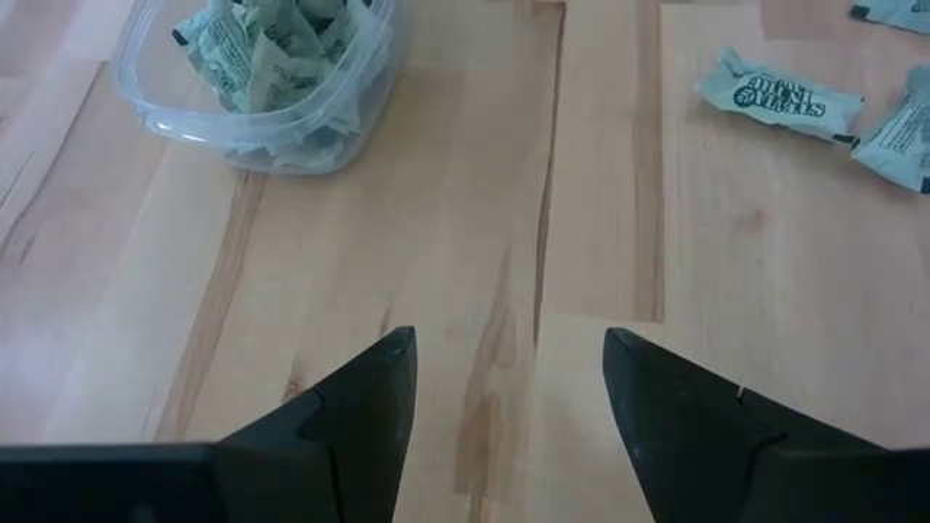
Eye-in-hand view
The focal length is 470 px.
the pale sachet located at column 747, row 87 sideways correction: Right by 10.2 centimeters.
the pale sachet located at column 747, row 87 offset above or below gripper aim (wrist camera): Up by 5.9 centimeters.
